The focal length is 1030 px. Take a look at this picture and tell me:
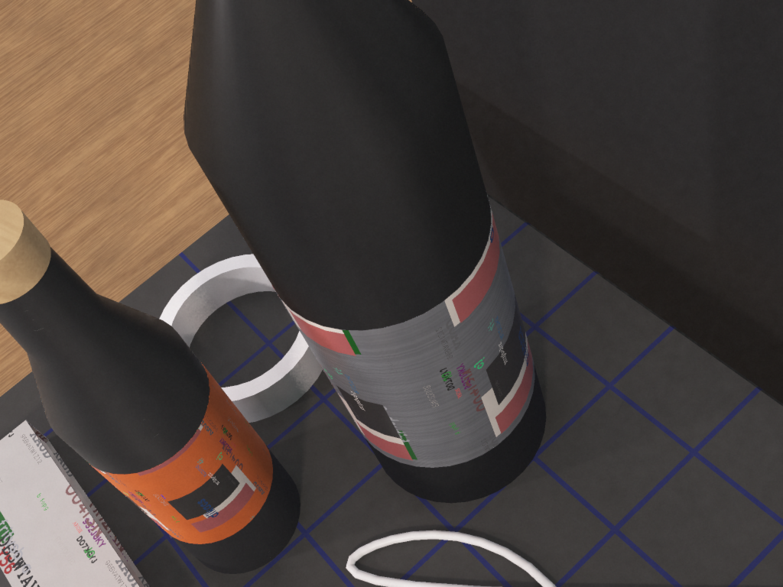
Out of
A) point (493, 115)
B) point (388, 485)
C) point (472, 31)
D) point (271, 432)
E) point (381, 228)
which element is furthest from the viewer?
point (493, 115)

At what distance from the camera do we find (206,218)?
1.493 m

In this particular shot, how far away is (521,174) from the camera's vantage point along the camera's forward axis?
0.696 m

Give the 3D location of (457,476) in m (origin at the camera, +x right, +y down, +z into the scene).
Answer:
(0.030, 0.082, 0.465)

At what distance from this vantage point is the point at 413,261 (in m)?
0.341

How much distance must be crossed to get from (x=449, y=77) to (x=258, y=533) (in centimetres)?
24.8

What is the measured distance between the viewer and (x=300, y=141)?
29.7cm

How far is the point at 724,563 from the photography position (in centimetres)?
44.2

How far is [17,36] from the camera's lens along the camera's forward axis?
1.873 meters

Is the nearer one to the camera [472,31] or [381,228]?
[381,228]

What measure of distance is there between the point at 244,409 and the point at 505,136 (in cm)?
26.4

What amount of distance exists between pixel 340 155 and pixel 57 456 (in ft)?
1.102

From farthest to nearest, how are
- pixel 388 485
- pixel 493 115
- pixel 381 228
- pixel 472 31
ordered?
pixel 493 115 > pixel 472 31 > pixel 388 485 > pixel 381 228

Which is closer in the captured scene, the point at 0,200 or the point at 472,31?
the point at 0,200

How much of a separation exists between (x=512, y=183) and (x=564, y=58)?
0.178 metres

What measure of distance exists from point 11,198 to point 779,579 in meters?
1.441

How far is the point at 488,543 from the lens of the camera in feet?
1.538

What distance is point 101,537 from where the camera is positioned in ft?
1.634

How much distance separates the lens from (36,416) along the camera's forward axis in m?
0.582

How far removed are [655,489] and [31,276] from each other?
0.287 m

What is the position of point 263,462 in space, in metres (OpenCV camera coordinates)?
(-0.058, 0.076, 0.466)

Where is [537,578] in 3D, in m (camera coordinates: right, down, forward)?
(0.064, 0.125, 0.455)
